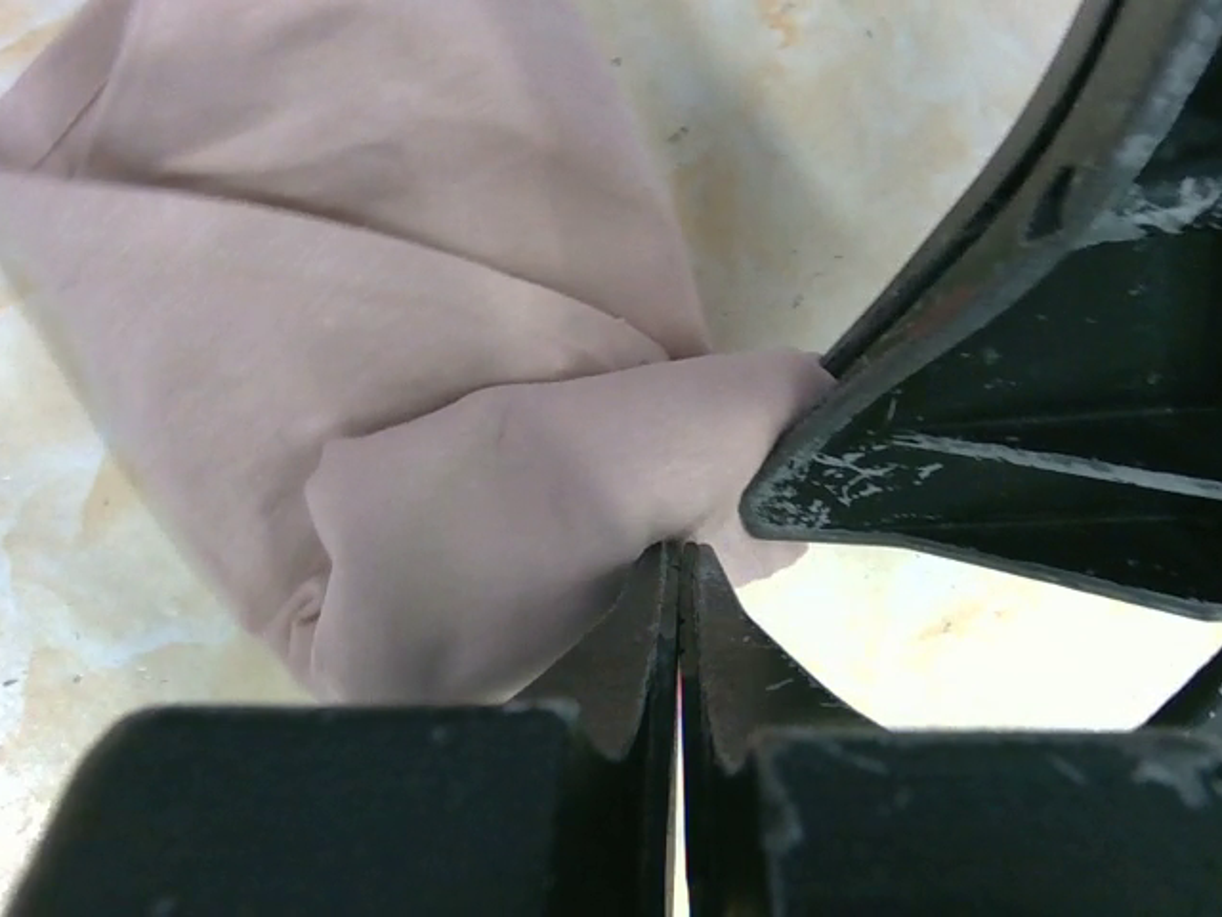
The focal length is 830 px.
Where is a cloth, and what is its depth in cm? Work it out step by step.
Location: (314, 201)
Endpoints: (142, 488), (637, 143)
Span in the image = √((637 - 142)² + (488 - 143)²) = 603 px
True span ≈ 10.4 cm
Depth = focal length · true span / span in the image = 830 · 10.4 / 603 = 14.3 cm
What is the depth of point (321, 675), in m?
0.14
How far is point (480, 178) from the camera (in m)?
0.15
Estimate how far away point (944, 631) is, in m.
0.20
